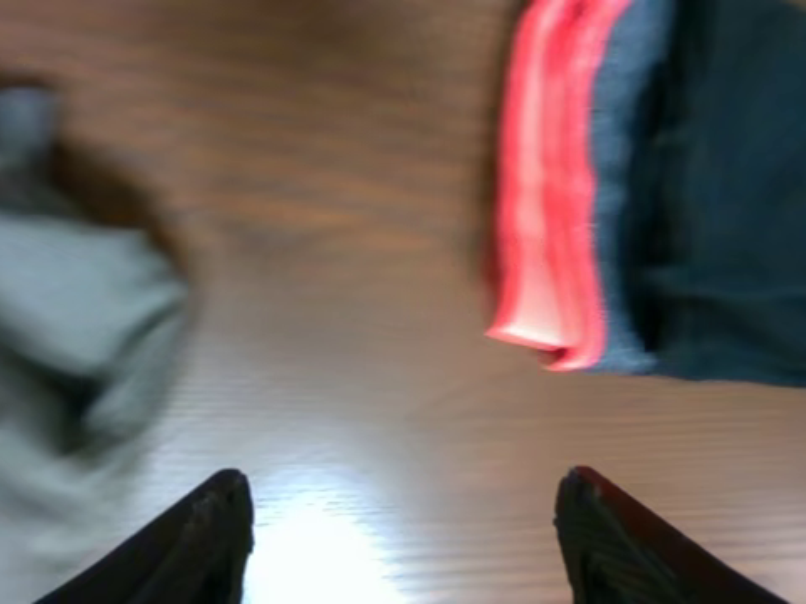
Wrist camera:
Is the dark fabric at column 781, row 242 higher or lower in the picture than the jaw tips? higher
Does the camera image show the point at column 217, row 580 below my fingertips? yes
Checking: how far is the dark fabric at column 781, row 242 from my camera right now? roughly 27.2 cm
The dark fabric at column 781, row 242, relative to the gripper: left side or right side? right
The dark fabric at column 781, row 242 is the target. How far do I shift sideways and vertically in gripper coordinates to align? right by 18.9 cm, down by 2.0 cm
